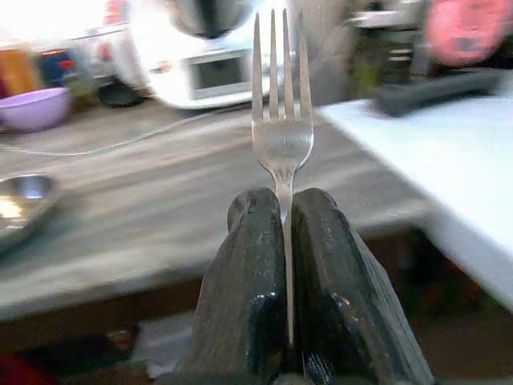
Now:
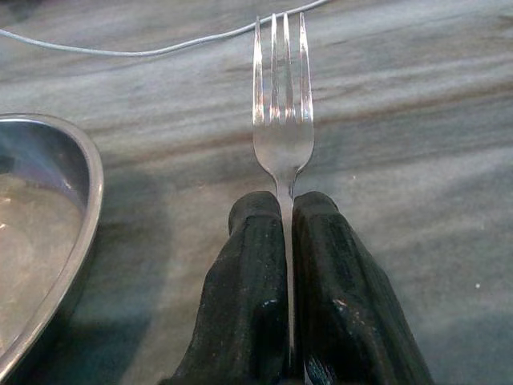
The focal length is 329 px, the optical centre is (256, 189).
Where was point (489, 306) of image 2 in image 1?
[182, 204]
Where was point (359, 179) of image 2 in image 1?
[161, 184]
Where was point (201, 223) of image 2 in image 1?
[104, 203]
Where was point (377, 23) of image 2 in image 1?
[194, 135]
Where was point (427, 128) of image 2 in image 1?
[191, 168]
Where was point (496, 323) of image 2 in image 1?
[182, 206]
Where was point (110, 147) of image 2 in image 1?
[70, 190]
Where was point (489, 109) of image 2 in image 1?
[214, 160]
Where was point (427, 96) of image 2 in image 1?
[197, 159]
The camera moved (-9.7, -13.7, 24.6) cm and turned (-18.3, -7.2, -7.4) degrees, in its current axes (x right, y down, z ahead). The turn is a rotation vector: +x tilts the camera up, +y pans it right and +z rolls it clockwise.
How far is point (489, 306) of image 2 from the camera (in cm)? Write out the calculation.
Match in image 1: (182, 204)
Lens distortion: small
Corrected for the turn = (182, 204) rotated by (18.3, 7.2, 7.4) degrees = (228, 90)
Parallax in x = 228 - 489 = -261 px
Pixels from centre = 228 - 256 = -28 px
Depth = (focal length × move right - pixels from centre × move ahead) / parallax = (329 × (-9.7) - (-28) × 24.6) / (-261) = (-3191.3 - (-688.8)) / (-261) = -2502.5 / (-261) = 9.6 cm
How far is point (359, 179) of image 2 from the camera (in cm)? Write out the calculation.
Match in image 1: (161, 184)
Lens distortion: small
Corrected for the turn = (161, 184) rotated by (18.3, 7.2, 7.4) degrees = (209, 66)
Parallax in x = 209 - 359 = -150 px
Pixels from centre = 209 - 256 = -47 px
Depth = (focal length × move right - pixels from centre × move ahead) / parallax = (329 × (-9.7) - (-47) × 24.6) / (-150) = (-3191.3 - (-1156.2)) / (-150) = -2035.1 / (-150) = 13.6 cm
